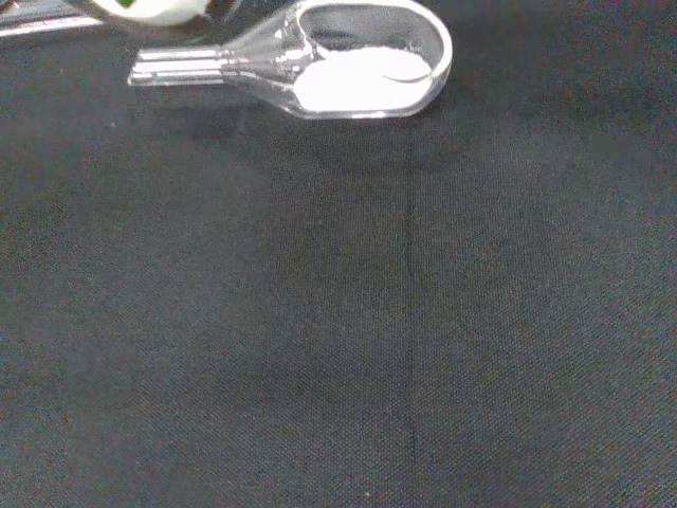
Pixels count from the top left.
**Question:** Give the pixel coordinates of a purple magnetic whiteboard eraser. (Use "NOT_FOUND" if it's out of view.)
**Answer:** NOT_FOUND

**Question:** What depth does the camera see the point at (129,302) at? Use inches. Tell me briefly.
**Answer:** In camera coordinates, the point at (129,302) has a depth of 7.5 inches.

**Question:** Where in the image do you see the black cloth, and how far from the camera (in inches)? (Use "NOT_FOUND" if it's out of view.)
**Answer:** (340,318), 7.0 inches

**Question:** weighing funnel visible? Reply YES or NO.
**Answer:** YES.

